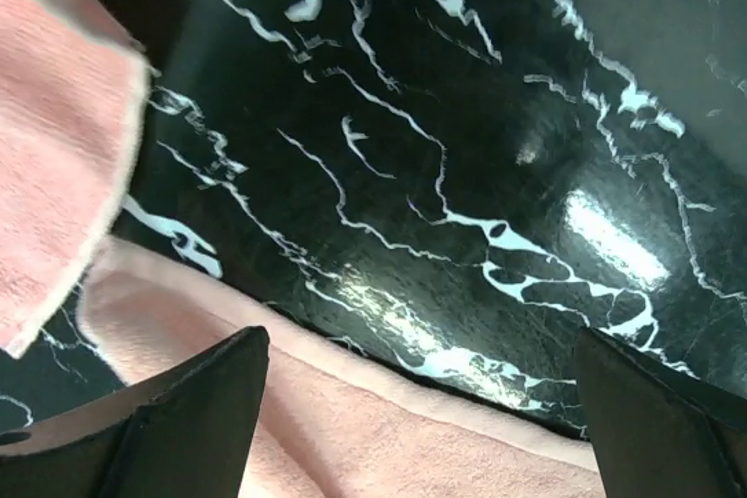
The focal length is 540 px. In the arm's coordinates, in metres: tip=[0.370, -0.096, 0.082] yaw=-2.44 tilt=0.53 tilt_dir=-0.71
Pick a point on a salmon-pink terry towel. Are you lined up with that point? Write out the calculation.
Salmon-pink terry towel: at (63, 79)
Spot straight below the gripper: (437, 259)
Offset right in the picture ~ -0.134 m
Offset up in the picture ~ 0.070 m
Picture right, in the arm's axes = (cos(yaw), sin(yaw)) = (cos(-2.44), sin(-2.44)) = (-0.764, -0.645)
Picture up, in the arm's axes = (-sin(yaw), cos(yaw)) = (0.645, -0.764)
Move = offset right * picture right + offset up * picture up = -0.134 * (-0.764, -0.645) + 0.070 * (0.645, -0.764) = (0.148, 0.033) m
New position = tip + move = (0.370, -0.096) + (0.148, 0.033) = (0.518, -0.063) m
Length of the move = sqrt(0.148**2 + 0.033**2) = 0.152 m
Lined up (within 0.02 m)? 0.152 >= 0.02, so no
